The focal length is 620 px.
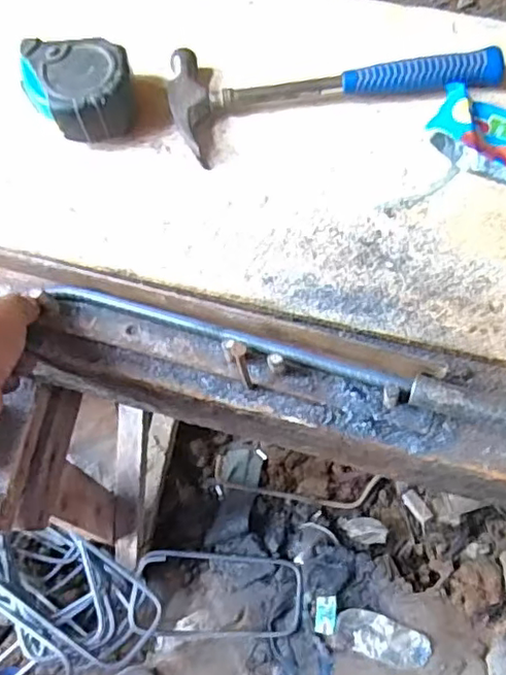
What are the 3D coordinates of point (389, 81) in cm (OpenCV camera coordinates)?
(11.2, -20.7, 51.6)

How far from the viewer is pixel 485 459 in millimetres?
410

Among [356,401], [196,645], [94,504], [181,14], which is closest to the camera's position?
[356,401]

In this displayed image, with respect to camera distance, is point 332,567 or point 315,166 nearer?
point 315,166

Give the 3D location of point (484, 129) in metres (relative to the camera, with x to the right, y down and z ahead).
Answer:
(0.183, -0.163, 0.488)

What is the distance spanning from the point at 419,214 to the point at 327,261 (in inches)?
3.20

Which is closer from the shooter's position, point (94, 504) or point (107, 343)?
point (107, 343)

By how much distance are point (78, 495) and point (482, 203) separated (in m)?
0.680

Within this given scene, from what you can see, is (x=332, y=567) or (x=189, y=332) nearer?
(x=189, y=332)

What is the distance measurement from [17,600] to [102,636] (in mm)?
155

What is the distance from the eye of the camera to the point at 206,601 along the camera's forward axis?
3.748 feet

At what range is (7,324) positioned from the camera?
41.0cm

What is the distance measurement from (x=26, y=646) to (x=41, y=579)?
0.149 metres

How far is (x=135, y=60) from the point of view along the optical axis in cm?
55.8

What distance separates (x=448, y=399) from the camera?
15.74 inches

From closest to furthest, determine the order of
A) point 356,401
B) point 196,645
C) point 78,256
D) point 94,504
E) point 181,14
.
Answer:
point 356,401
point 78,256
point 181,14
point 94,504
point 196,645

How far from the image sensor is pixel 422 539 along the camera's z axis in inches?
47.68

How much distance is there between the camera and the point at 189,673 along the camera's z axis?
1088 millimetres

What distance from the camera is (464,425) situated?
1.370 feet

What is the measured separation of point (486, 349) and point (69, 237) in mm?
324

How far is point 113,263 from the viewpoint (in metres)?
0.487

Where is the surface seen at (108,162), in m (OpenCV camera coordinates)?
(-0.115, -0.140, 0.527)

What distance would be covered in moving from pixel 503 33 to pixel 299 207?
24.4 cm
